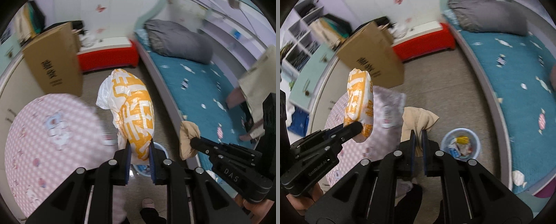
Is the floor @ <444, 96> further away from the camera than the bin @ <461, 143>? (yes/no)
yes
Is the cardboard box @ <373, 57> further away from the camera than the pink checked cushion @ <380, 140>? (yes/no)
yes
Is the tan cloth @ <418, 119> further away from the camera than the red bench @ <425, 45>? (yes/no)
no
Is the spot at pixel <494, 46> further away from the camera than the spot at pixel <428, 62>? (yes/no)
no
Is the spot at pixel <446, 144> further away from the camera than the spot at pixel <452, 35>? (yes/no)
no
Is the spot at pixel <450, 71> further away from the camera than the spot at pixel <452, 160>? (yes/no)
yes
